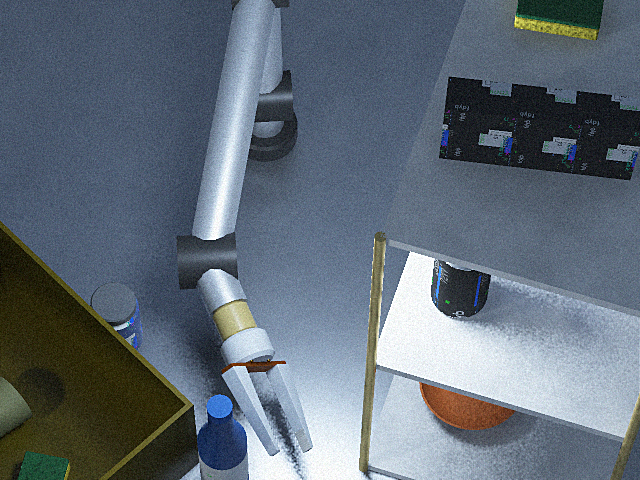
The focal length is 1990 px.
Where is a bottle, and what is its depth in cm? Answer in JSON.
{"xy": [222, 443], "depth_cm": 235.9}
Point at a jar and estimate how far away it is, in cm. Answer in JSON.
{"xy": [119, 310], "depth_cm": 251.9}
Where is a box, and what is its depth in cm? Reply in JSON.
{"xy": [540, 128], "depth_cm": 200.0}
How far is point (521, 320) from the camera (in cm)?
230.0
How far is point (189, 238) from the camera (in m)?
2.50
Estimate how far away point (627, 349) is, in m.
2.28
